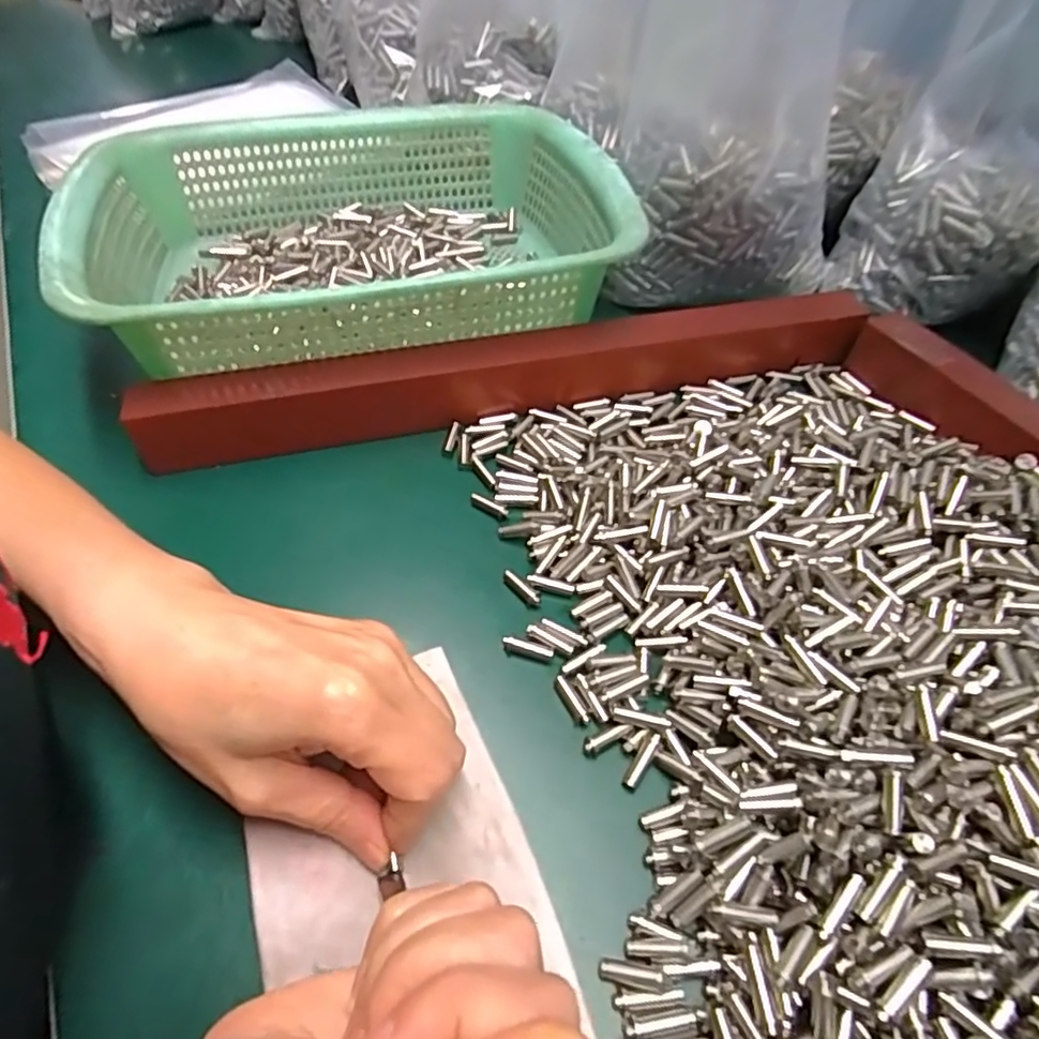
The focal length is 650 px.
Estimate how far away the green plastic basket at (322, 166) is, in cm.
38.4
